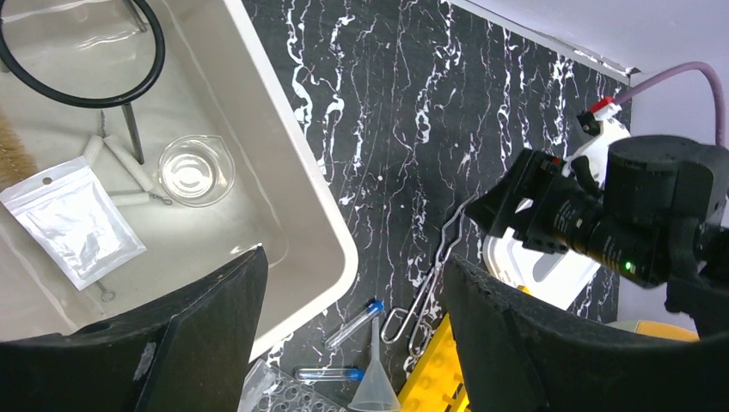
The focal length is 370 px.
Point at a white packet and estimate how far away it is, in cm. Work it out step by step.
Pixel: (59, 203)
Edges: (37, 173), (106, 273)
Apparent size = √((106 − 37)² + (273 − 173)²) = 121 px
Real size ≈ 9.5 cm
Depth = focal length × real size ÷ apparent size = 370 × 9.5 ÷ 121 = 29.0 cm
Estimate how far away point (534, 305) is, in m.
0.09
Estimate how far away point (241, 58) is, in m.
0.25
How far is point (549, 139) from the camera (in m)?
0.63
